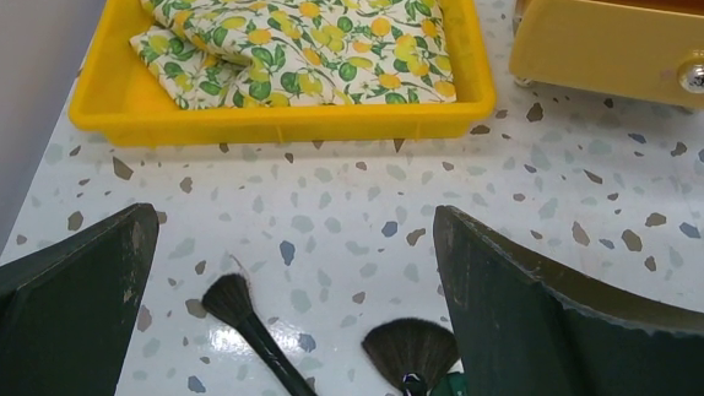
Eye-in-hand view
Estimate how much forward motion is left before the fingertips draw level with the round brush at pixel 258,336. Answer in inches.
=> around 1.9 inches
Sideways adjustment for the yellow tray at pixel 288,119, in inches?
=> left by 0.7 inches
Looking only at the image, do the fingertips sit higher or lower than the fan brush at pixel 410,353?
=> higher
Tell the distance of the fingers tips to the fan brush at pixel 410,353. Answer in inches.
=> around 9.7 inches
